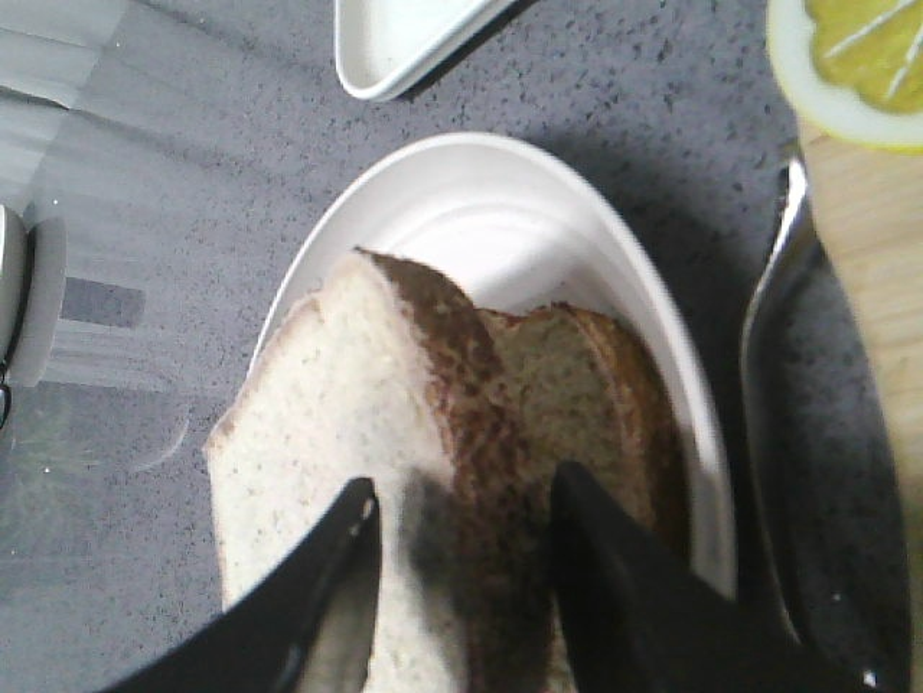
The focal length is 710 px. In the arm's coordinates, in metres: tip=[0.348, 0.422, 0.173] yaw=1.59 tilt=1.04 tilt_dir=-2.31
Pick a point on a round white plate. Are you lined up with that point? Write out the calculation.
Round white plate: at (485, 208)
Where the gripper would land if lowered vertically: (475, 525)
Error right in the picture ≈ -0.041 m
Error up in the picture ≈ 0.084 m
Picture right, in the arm's axes = (cos(yaw), sin(yaw)) = (cos(1.59), sin(1.59)) = (-0.019, 1.000)
Picture up, in the arm's axes = (-sin(yaw), cos(yaw)) = (-1.000, -0.019)
Move = error right × picture right + error up × picture up = -0.041 × (-0.019, 1.000) + 0.084 × (-1.000, -0.019) = (-0.083, -0.043) m
Goal = tip + move = (0.348, 0.422) + (-0.083, -0.043) = (0.265, 0.379) m
Distance to move = √((-0.083)² + (-0.043)²) = 0.093 m
Lined up (within 0.02 m)? 0.093 ≥ 0.02, so no
